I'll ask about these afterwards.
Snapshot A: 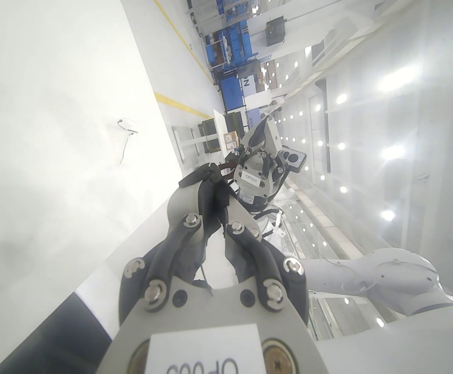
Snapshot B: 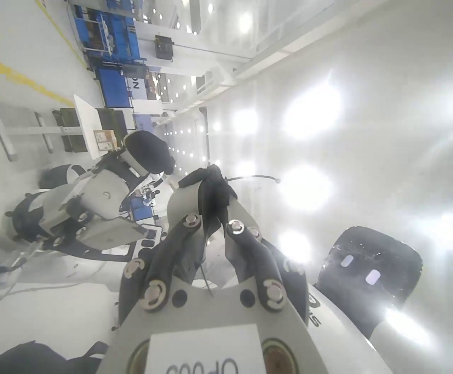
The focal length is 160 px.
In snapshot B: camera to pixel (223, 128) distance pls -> Around 6.00 m
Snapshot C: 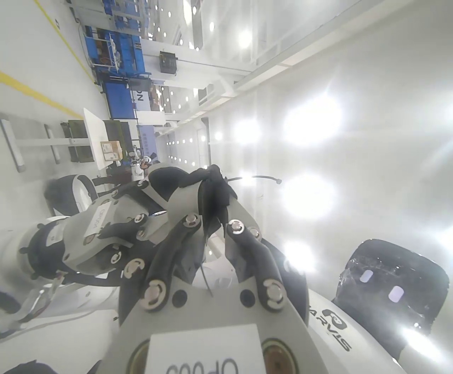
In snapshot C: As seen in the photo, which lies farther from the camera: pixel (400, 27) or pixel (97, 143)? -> Pixel (400, 27)
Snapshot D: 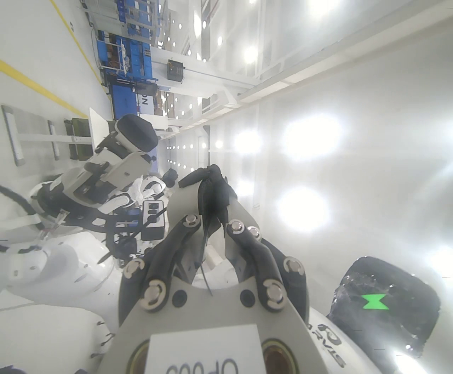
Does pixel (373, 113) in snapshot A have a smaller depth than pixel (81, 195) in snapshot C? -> No
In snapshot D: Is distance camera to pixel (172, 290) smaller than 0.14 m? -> Yes
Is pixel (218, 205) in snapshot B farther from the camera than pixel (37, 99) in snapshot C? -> No
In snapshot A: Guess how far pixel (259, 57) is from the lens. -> Around 5.16 m
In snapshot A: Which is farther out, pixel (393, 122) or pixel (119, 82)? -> Pixel (393, 122)
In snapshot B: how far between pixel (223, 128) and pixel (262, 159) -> Around 2.05 m
